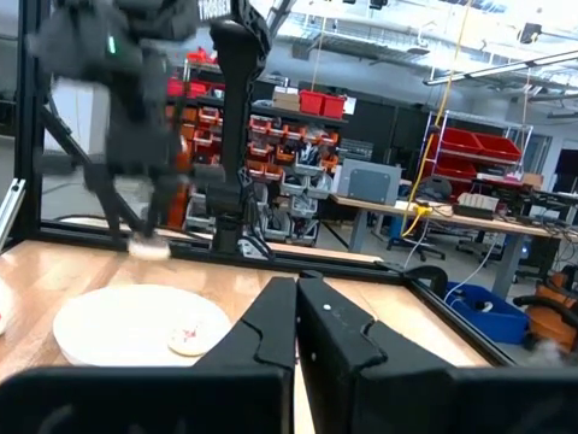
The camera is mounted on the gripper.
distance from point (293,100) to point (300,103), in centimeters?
Roughly 4 centimeters.
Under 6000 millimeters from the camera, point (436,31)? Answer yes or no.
yes
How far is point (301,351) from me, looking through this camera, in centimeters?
It's roughly 9 centimeters from the lens.
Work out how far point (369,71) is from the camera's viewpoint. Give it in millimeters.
Looks like 4717 millimeters.
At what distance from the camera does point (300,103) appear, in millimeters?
The camera is 2190 millimeters from point (300,103).
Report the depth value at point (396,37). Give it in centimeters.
Close to 461 centimeters.
